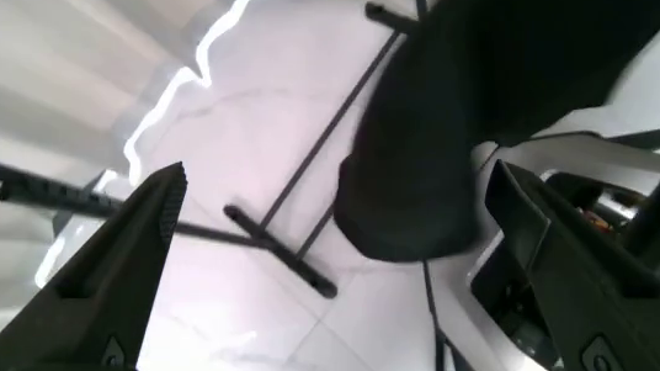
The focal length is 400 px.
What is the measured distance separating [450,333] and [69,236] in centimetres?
133.4

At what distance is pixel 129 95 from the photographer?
4.356 ft

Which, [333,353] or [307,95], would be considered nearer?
[333,353]

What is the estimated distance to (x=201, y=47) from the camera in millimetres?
1411

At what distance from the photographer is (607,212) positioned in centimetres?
80.1

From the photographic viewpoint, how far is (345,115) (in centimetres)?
119.9

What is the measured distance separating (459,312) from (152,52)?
1.180m

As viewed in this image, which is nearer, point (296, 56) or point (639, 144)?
point (639, 144)

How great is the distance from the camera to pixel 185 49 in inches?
53.41

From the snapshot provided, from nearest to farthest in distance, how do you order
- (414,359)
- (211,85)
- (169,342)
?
(414,359) → (169,342) → (211,85)

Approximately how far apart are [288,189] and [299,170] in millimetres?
64

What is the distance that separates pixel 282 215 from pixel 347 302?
0.313 meters

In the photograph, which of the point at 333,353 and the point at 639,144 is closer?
the point at 639,144

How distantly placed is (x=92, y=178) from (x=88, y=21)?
1.894 ft

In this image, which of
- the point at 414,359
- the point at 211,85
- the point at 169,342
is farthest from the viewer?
the point at 211,85

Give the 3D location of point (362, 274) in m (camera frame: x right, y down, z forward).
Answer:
(0.085, 0.236, 1.069)

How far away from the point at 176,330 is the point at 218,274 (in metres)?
0.215

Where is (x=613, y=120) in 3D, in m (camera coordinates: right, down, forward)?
(0.670, -0.155, 0.980)

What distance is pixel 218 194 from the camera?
1.261 meters

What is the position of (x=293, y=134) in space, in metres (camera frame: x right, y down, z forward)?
(-0.114, -0.155, 1.236)

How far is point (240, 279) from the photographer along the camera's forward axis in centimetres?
116.4

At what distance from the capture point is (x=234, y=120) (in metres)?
1.313

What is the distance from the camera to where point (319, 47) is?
1285mm
